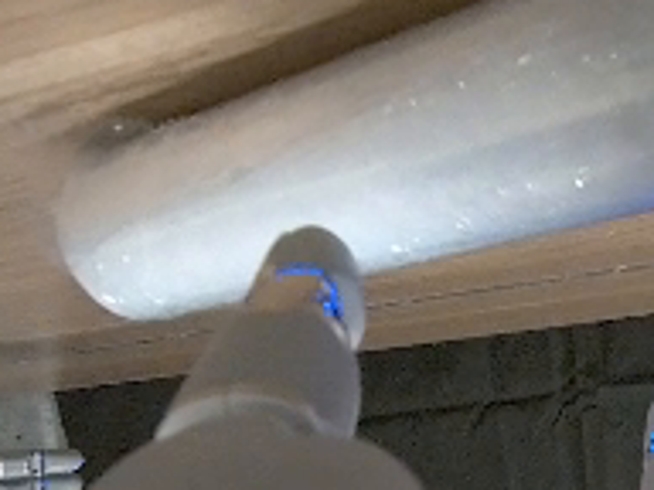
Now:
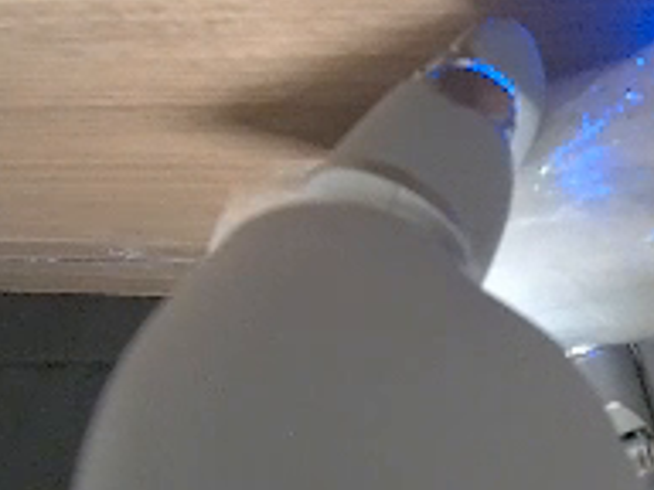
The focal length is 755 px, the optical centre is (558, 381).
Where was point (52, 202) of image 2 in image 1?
hidden
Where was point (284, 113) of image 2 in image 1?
hidden
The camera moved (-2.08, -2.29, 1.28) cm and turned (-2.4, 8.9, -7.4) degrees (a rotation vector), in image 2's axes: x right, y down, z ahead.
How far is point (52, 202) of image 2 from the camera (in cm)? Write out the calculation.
Match in image 1: hidden, so can't triangulate
Estimated depth ≈ 32.3 cm
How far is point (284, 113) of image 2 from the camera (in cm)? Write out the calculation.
Match in image 1: hidden, so can't triangulate
Estimated depth ≈ 19.5 cm
